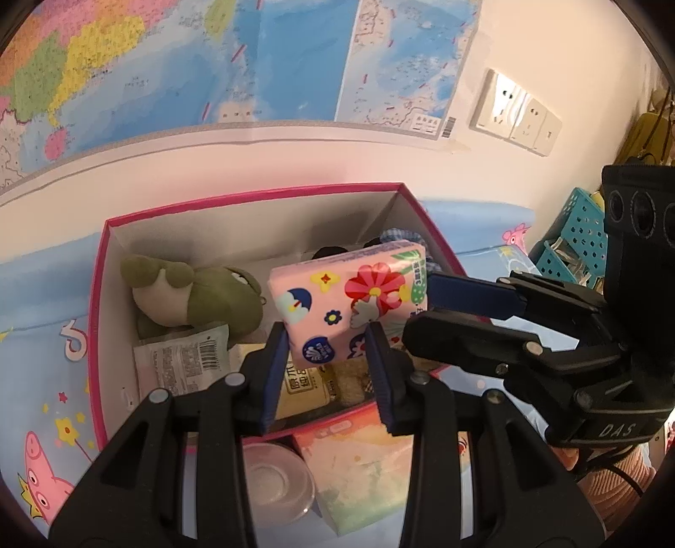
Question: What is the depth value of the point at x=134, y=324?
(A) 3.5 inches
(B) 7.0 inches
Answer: B

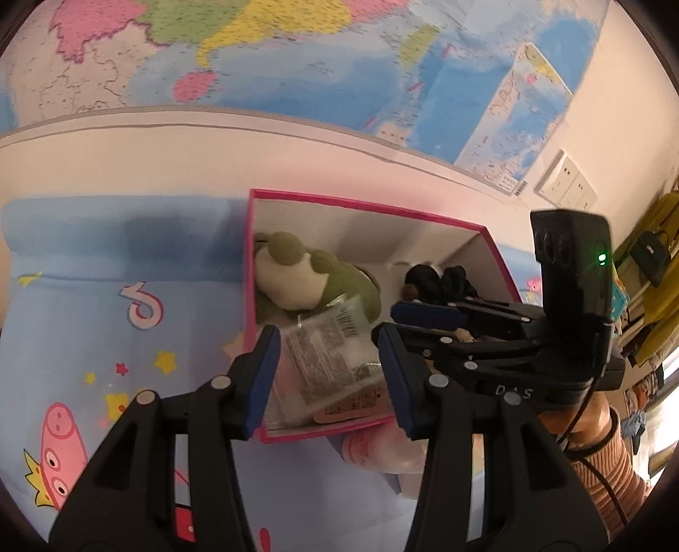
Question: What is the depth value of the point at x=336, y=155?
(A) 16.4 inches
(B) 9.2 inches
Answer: B

